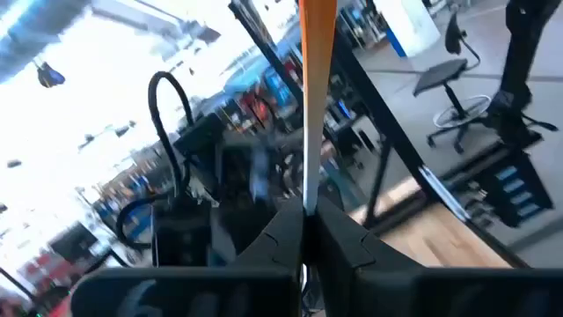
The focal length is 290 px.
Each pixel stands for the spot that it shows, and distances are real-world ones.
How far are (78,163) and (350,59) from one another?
4.496m

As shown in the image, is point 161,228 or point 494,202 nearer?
point 161,228

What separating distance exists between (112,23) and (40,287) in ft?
11.375

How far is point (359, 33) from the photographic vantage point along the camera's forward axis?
4.878 metres

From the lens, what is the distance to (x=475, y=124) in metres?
2.502

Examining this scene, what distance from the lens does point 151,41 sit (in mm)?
4060

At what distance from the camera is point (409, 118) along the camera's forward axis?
3.351 m

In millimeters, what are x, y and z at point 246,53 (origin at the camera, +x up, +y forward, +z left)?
(1606, 4237, 546)

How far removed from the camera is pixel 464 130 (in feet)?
8.238

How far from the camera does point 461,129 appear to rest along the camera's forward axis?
8.222ft

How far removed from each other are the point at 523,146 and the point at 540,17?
0.296 m

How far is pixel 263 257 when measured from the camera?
0.201ft

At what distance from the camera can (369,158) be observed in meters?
3.465

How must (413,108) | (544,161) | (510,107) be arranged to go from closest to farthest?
1. (510,107)
2. (544,161)
3. (413,108)

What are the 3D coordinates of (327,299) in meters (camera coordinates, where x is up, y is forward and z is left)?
(-0.039, 0.079, -0.012)

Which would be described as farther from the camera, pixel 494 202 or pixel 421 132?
pixel 421 132

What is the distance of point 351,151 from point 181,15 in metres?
3.023

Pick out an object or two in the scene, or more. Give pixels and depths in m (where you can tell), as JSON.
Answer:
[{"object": "orange handle", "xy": [318, 25]}, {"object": "spoon", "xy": [310, 167], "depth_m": 0.084}]
